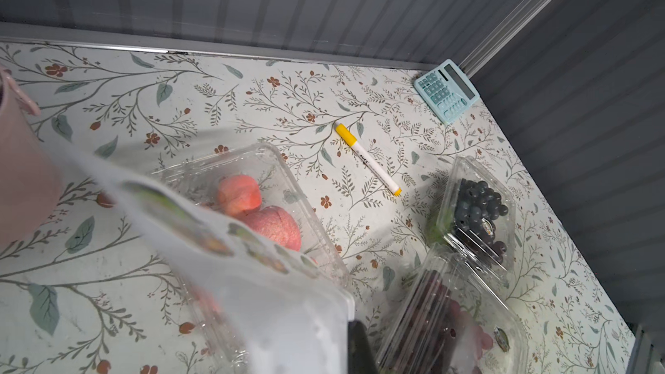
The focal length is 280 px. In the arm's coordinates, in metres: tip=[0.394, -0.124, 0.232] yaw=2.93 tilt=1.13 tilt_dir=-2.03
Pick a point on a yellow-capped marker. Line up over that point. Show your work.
Yellow-capped marker: pixel (363, 154)
Where the gripper would land: (234, 362)
Offset right in the image: about 0.138 m
Offset up in the image: about 0.262 m
Image right, in the arm's axes = (cos(yaw), sin(yaw)) = (cos(2.93), sin(2.93)) = (-0.978, 0.210)
Image up, in the arm's axes = (-sin(yaw), cos(yaw)) = (-0.210, -0.978)
Move = offset right * image right + offset up * image up = 0.138 * (-0.978, 0.210) + 0.262 * (-0.210, -0.978) = (-0.190, -0.227) m
Goal = tip + move = (0.394, -0.124) + (-0.190, -0.227) = (0.204, -0.351) m
Distance to move = sqrt((-0.190)^2 + (-0.227)^2) = 0.296 m
Lined up already (within 0.02 m)? 0.296 >= 0.02, so no
